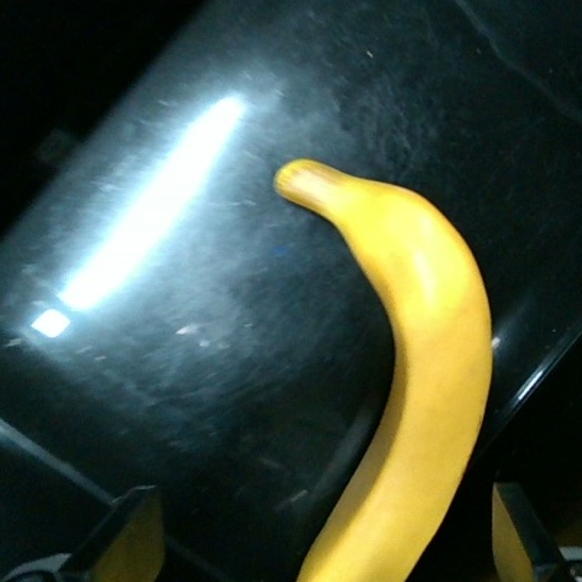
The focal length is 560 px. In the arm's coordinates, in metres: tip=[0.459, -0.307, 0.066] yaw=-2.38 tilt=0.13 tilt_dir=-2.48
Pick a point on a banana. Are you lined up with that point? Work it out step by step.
Banana: at (411, 254)
Where the gripper would land: (319, 415)
Gap right in the image ~ 0.033 m
Gap up in the image ~ 0.069 m
Image right, in the arm's axes = (cos(yaw), sin(yaw)) = (cos(-2.38), sin(-2.38)) = (-0.724, -0.690)
Image up, in the arm's axes = (-sin(yaw), cos(yaw)) = (0.690, -0.724)
Move = gap right * image right + gap up * image up = 0.033 * (-0.724, -0.690) + 0.069 * (0.690, -0.724) = (0.024, -0.073) m
Target = tip + move = (0.459, -0.307) + (0.024, -0.073) = (0.483, -0.380) m
Length of the move = sqrt(0.024**2 + (-0.073)**2) = 0.077 m
Lined up (within 0.02 m)? 0.077 >= 0.02, so no
